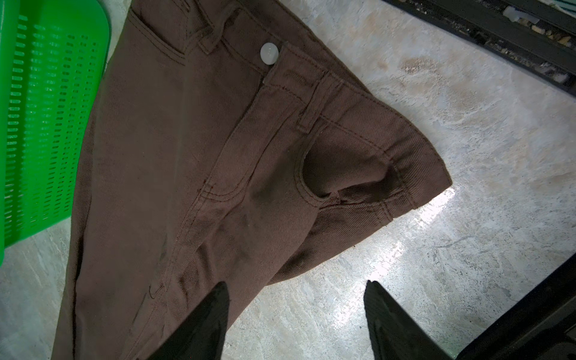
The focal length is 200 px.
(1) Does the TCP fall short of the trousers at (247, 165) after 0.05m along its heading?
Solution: Yes.
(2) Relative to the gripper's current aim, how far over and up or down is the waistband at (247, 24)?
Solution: To point right at the waistband at (247, 24), I need to shift 0.042m to the left and 0.121m up.
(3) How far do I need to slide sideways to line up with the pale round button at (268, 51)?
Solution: For the fingers to line up with the pale round button at (268, 51), the hand should shift 0.022m to the left.
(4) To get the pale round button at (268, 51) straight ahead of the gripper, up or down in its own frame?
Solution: In the end effector's frame, the vertical direction toward the pale round button at (268, 51) is up.
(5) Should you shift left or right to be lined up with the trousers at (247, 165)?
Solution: In the photo, the trousers at (247, 165) are found to the left of the gripper.
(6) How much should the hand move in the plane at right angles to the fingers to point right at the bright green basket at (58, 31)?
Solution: Lining the jaws up with the bright green basket at (58, 31) requires a translation of 0.229m to the left and 0.117m up.
